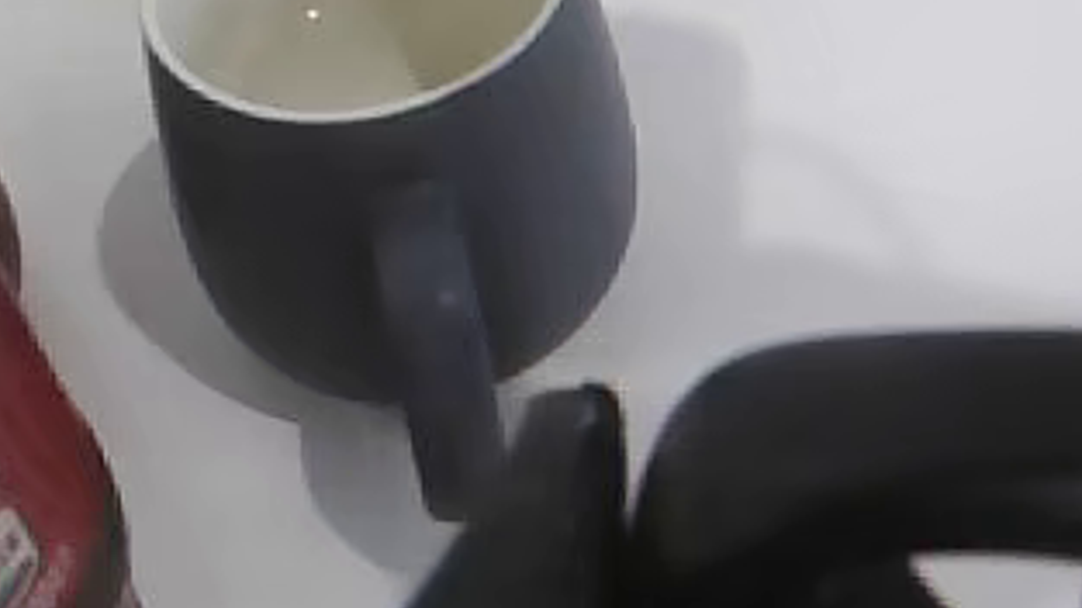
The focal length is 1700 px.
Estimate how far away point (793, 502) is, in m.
0.080
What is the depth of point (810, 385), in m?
0.084
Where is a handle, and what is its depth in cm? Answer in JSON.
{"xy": [433, 312], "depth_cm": 28.2}
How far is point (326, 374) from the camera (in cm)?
32.5
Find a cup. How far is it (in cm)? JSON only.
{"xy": [378, 46], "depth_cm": 35.8}
